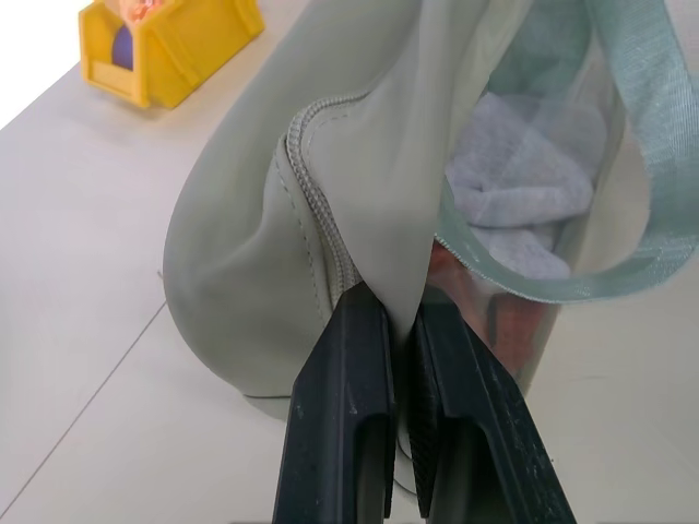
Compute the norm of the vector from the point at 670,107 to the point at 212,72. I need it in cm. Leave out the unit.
39.7
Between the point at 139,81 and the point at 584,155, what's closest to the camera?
point at 584,155
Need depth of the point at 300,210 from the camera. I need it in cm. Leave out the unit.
9.0
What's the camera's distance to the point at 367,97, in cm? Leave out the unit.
9.5
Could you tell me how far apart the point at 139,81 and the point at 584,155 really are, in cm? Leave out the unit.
36.2
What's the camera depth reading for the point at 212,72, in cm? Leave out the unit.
42.9
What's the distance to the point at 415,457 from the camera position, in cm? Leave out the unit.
7.2
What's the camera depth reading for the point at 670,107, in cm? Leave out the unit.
15.2
